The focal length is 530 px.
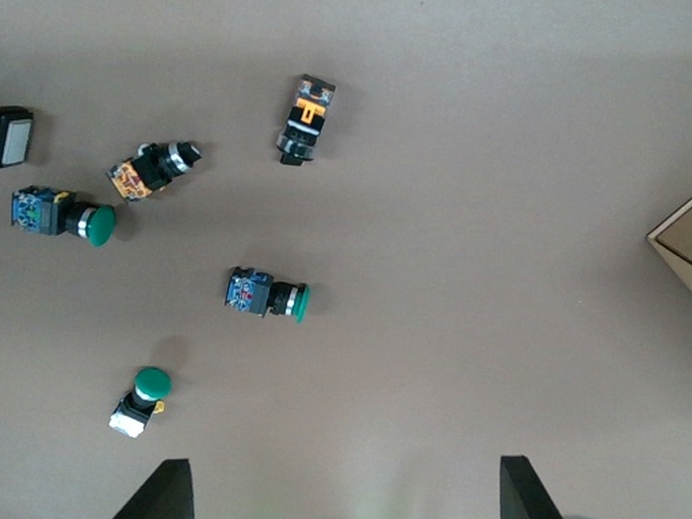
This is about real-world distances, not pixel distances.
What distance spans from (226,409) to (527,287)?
0.362 meters

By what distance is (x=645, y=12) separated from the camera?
1.422 ft

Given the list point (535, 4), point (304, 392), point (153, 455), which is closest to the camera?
point (535, 4)

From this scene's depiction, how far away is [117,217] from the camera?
51.4 cm

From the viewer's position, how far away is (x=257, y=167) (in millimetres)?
492

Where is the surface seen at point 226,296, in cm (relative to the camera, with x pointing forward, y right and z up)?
(51.9, -11.5, -3.6)

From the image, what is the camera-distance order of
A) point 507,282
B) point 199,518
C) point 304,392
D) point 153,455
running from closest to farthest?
point 507,282
point 304,392
point 153,455
point 199,518

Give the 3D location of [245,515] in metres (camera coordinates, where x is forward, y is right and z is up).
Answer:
(0.671, -0.128, -0.329)

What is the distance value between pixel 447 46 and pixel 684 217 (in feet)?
0.933

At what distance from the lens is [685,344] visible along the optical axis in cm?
56.3

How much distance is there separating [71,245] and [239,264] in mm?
162

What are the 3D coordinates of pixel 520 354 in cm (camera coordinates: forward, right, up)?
(56.9, 19.5, -10.6)

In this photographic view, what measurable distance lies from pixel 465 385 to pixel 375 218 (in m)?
0.225

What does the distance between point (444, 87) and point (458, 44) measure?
0.121 feet

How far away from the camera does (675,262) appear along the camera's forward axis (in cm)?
48.6

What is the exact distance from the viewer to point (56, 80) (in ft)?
1.530

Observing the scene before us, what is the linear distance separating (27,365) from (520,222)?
54.3 centimetres

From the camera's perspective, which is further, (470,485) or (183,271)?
(470,485)

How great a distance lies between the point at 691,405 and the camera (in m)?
0.596

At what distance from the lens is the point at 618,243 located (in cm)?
51.6

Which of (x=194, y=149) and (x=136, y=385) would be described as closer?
(x=194, y=149)

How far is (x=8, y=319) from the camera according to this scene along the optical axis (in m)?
0.560
